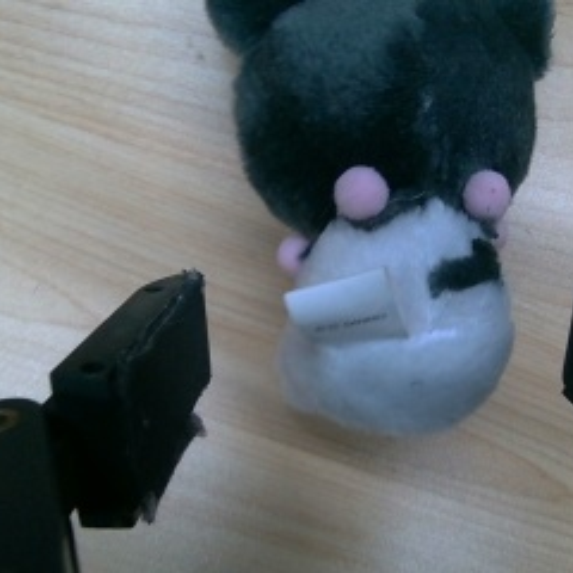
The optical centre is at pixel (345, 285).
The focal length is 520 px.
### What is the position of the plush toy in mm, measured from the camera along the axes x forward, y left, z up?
[100, -8, 35]

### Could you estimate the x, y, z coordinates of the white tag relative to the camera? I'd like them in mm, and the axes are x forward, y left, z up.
[88, 0, -4]

